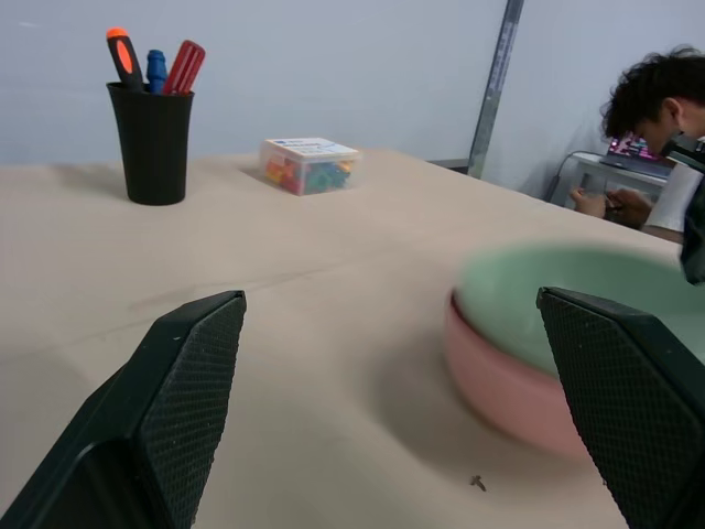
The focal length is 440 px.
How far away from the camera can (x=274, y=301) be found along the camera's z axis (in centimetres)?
33.9

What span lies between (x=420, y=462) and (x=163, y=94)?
0.40 m

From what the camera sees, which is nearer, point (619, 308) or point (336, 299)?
point (619, 308)

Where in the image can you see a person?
(649,120)

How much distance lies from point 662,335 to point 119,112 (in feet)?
1.60

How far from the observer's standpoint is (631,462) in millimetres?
68

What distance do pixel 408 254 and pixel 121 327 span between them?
0.899ft

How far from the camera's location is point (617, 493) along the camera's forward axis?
72mm

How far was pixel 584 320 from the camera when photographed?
84mm

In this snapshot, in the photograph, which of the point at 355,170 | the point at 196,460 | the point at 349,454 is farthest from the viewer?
the point at 355,170

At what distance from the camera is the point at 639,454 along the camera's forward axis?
0.219ft

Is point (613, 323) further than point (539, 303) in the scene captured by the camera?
No

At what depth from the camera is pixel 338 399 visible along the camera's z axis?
25.0cm

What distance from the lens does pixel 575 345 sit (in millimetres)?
88

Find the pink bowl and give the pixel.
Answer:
[513,386]

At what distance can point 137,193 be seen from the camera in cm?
47.2

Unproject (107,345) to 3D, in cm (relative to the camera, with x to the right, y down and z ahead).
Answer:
(-15.4, 5.0, 26.9)

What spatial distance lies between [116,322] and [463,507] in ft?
0.79

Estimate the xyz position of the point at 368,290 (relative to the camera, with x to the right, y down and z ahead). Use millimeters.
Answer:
(13, 21, 373)
